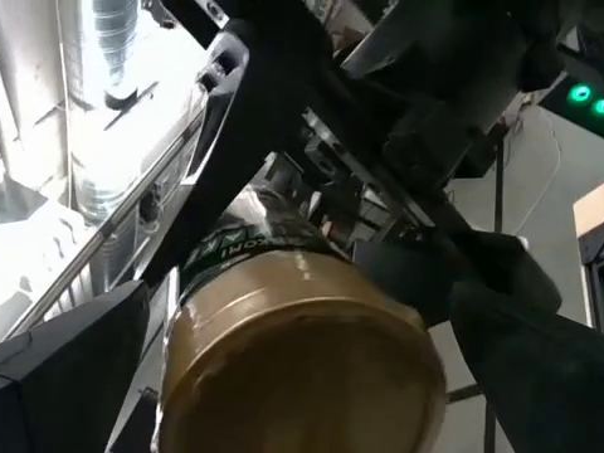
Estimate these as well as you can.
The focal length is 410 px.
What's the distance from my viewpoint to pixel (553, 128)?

108.3 inches.

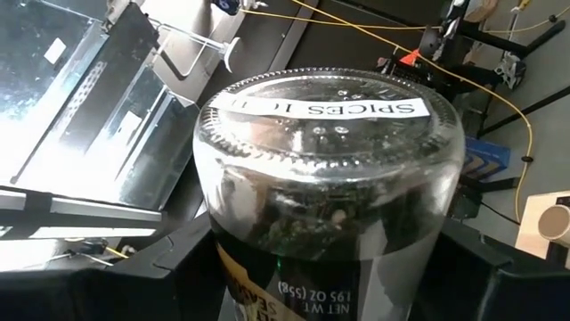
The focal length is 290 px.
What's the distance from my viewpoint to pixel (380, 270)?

2.5 inches.

